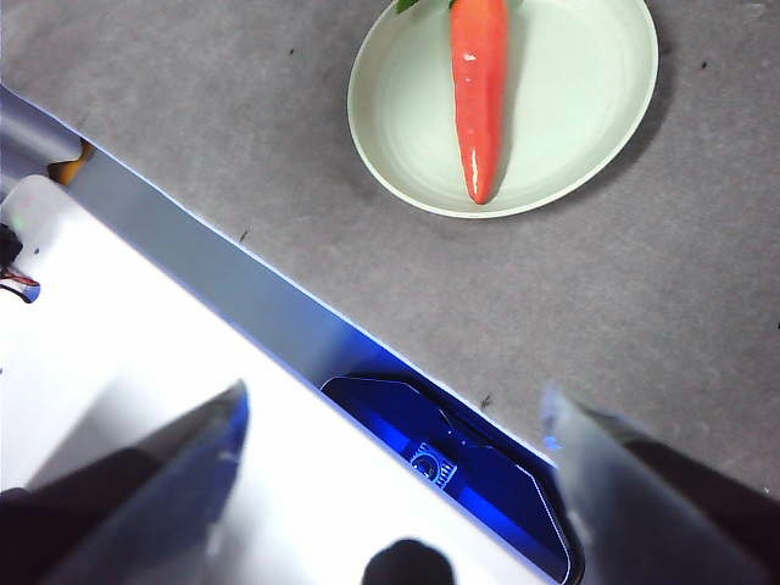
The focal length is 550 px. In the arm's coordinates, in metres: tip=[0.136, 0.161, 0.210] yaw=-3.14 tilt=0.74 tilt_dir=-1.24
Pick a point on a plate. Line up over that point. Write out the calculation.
Plate: at (583, 55)
Spot straight below the gripper: (494, 444)
Gap right in the image ~ 0.070 m
Gap up in the image ~ 0.246 m
Image right, in the arm's axes = (cos(yaw), sin(yaw)) = (cos(-3.14), sin(-3.14)) = (-1.000, -0.002)
Image up, in the arm's axes = (-sin(yaw), cos(yaw)) = (0.002, -1.000)
Move = gap right * image right + gap up * image up = 0.070 * (-1.000, -0.002) + 0.246 * (0.002, -1.000) = (-0.070, -0.246) m
Target = tip + move = (0.136, 0.161) + (-0.070, -0.246) = (0.066, -0.085) m
Length of the move = sqrt((-0.070)**2 + (-0.246)**2) = 0.256 m
Lined up before moving (within 0.02 m)? 0.256 >= 0.02, so no
